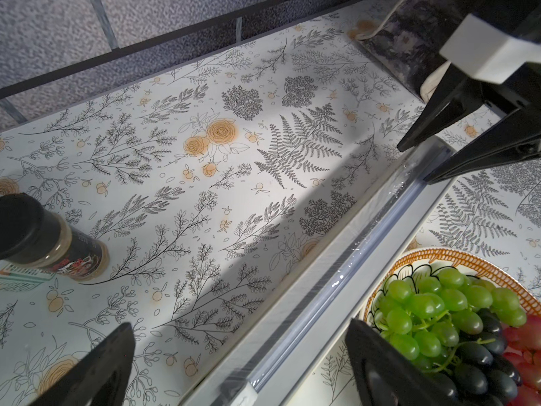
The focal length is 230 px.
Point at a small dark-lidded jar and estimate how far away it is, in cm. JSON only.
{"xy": [14, 231], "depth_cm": 13.9}
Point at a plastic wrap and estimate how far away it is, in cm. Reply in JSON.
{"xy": [311, 308], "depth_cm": 17.2}
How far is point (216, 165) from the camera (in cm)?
29.0
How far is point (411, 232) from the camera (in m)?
0.200
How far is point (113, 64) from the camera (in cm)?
32.6
